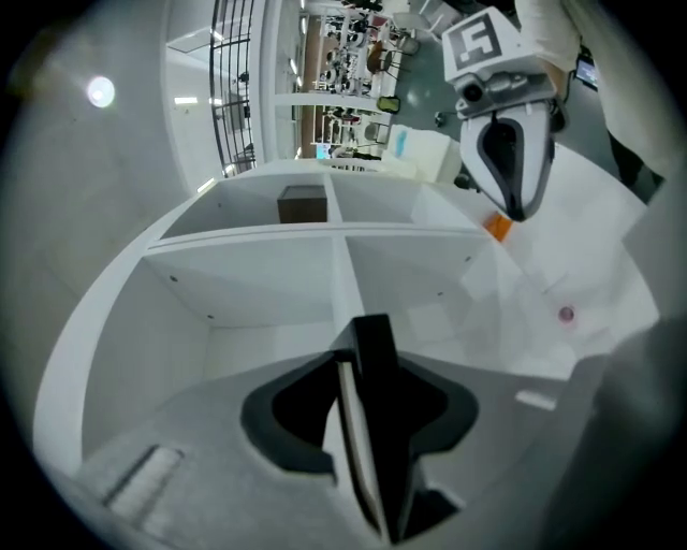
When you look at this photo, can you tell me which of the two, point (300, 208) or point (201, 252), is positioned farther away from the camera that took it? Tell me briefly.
Point (300, 208), I'd say.
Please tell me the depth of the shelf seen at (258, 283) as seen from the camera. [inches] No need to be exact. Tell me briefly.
Depth: 10 inches.
